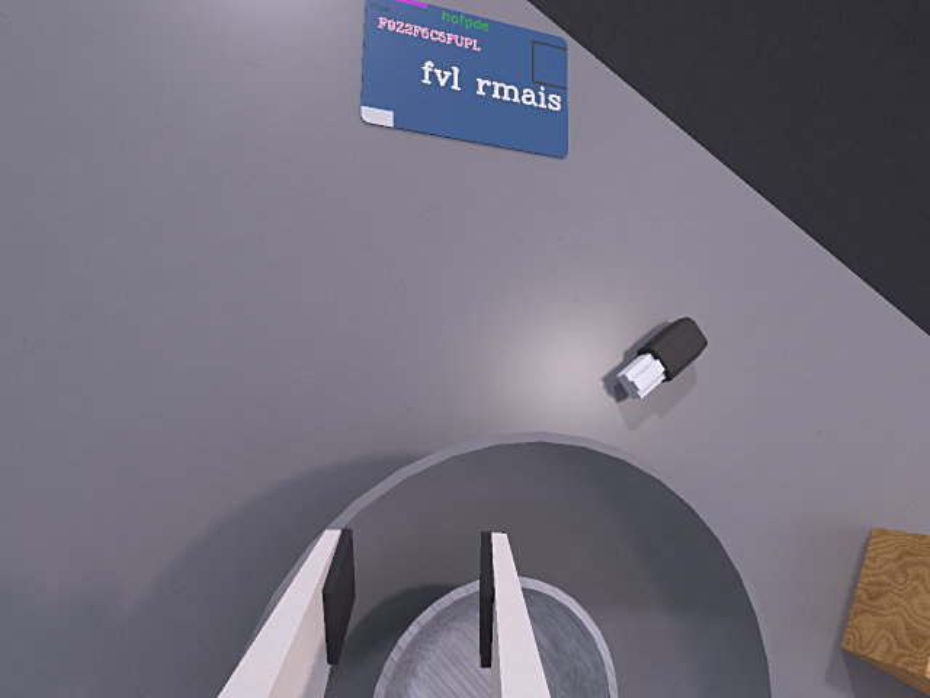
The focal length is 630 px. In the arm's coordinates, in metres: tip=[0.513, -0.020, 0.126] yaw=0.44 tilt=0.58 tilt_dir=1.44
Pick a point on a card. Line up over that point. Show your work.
Card: pixel (464, 77)
Going straight down, the gripper lands at: (363, 524)
Offset right in the picture: about 0.038 m
Offset up in the picture: about 0.167 m
Picture right, in the arm's axes = (cos(yaw), sin(yaw)) = (cos(0.44), sin(0.44)) = (0.905, 0.426)
Picture up, in the arm's axes = (-sin(yaw), cos(yaw)) = (-0.426, 0.905)
Move = offset right * picture right + offset up * picture up = 0.038 * (0.905, 0.426) + 0.167 * (-0.426, 0.905) = (-0.037, 0.167) m
New position = tip + move = (0.513, -0.020) + (-0.037, 0.167) = (0.476, 0.147) m
Distance to move = sqrt((-0.037)^2 + 0.167^2) = 0.171 m
Lined up before the move (within 0.02 m)? 0.171 >= 0.02, so no
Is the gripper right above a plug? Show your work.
Plug: pixel (663, 356)
Going straight down, the gripper lands at: (363, 524)
Offset right in the picture: about 0.119 m
Offset up in the picture: about 0.059 m
Picture right, in the arm's axes = (cos(yaw), sin(yaw)) = (cos(0.44), sin(0.44)) = (0.905, 0.426)
Picture up, in the arm's axes = (-sin(yaw), cos(yaw)) = (-0.426, 0.905)
Move = offset right * picture right + offset up * picture up = 0.119 * (0.905, 0.426) + 0.059 * (-0.426, 0.905) = (0.083, 0.104) m
New position = tip + move = (0.513, -0.020) + (0.083, 0.104) = (0.596, 0.084) m
Distance to move = sqrt(0.083^2 + 0.104^2) = 0.133 m
Lined up (within 0.02 m)? 0.133 >= 0.02, so no
